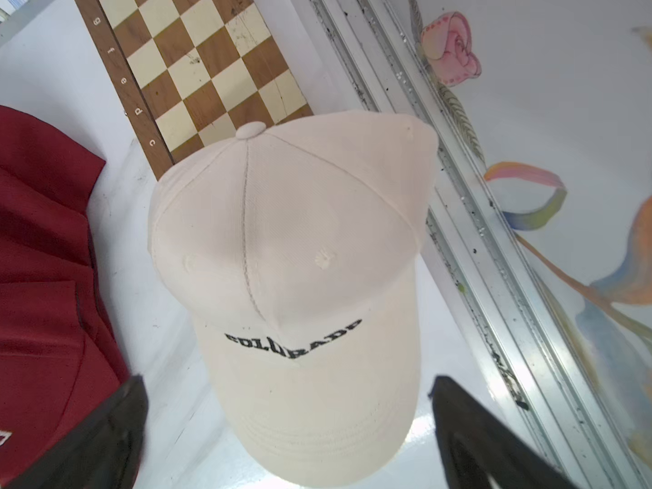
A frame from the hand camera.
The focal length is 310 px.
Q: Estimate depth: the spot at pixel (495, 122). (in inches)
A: About 8.4 in.
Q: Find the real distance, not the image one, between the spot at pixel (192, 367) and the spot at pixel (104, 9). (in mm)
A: About 272 mm.
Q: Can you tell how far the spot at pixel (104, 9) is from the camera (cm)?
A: About 20.2 cm.
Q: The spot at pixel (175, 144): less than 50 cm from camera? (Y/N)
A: Y.
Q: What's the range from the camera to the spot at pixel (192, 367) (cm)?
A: About 24.7 cm.
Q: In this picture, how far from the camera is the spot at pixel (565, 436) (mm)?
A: About 272 mm.
